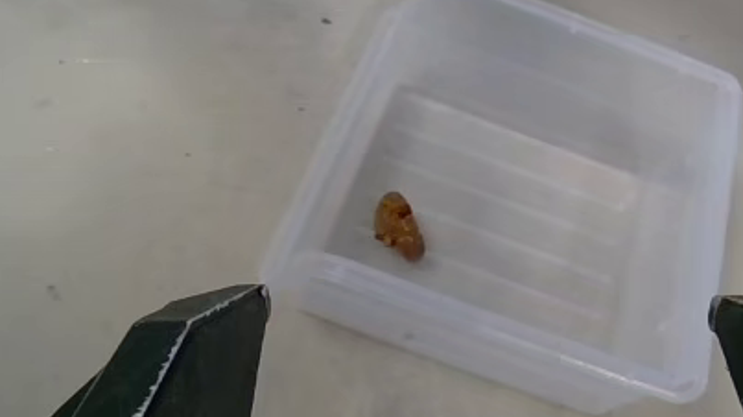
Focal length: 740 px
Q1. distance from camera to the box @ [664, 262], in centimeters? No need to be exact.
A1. approx. 22 cm

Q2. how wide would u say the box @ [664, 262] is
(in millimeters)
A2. approx. 121 mm

